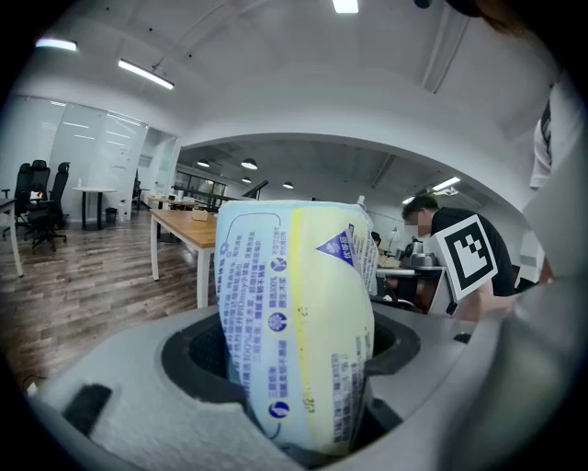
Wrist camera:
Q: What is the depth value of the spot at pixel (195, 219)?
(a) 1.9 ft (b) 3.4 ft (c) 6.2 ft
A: b
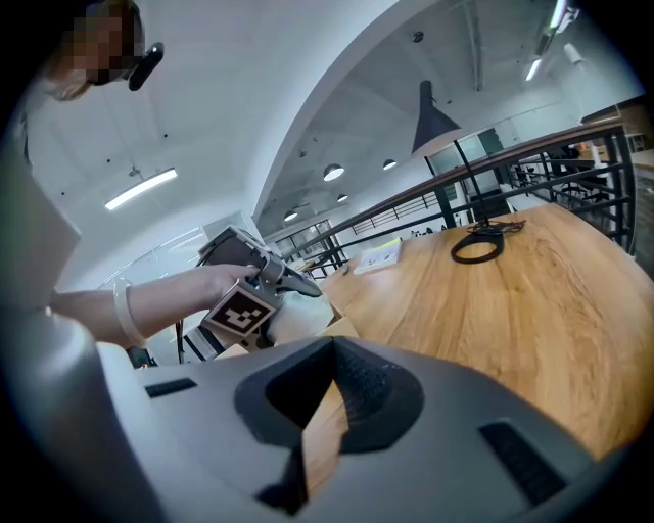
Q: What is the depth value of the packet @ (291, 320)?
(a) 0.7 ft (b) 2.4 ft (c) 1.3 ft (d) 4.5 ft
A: a
